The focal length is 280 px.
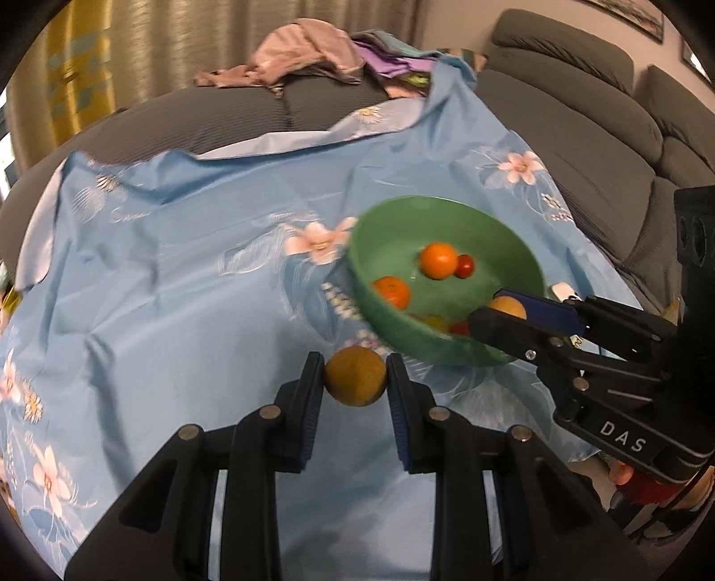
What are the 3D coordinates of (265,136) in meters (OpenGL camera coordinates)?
(-0.187, 0.312, -0.466)

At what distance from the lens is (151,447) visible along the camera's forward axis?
0.16m

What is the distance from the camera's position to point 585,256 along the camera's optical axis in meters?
0.40

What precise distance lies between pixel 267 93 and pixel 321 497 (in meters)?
0.67

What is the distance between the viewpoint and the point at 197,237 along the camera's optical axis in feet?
1.10

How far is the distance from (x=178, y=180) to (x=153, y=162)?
6.6cm

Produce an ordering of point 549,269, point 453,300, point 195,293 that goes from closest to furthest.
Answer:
point 195,293
point 453,300
point 549,269

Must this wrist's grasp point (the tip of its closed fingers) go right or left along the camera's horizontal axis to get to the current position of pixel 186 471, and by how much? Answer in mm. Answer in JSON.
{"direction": "left", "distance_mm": 43}

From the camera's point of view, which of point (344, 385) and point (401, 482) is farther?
point (401, 482)

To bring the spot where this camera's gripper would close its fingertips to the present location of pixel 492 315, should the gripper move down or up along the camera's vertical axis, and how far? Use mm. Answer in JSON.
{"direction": "up", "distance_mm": 24}

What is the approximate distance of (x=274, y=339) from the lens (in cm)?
25.5

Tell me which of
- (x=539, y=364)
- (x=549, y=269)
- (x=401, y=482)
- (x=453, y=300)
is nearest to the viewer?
(x=539, y=364)

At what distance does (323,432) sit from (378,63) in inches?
28.33

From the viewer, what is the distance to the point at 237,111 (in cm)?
42.4

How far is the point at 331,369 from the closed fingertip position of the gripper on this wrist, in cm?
2.7

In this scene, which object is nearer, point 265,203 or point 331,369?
point 331,369

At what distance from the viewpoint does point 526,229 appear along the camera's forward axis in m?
0.45

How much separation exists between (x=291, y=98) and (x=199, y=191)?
28.1 centimetres

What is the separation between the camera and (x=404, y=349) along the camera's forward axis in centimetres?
22.7

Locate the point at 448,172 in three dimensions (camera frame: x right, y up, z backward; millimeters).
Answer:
(210, 278, -569)

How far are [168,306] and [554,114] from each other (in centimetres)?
99.4

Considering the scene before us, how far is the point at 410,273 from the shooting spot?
0.32 metres

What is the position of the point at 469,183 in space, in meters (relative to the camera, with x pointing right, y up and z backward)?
(0.248, 0.241, -0.540)

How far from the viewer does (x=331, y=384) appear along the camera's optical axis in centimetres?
10.5

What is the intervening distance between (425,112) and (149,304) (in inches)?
25.53

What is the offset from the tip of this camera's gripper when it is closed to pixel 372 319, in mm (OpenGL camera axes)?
(12, 11, -104)

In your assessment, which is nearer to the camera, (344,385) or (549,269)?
(344,385)
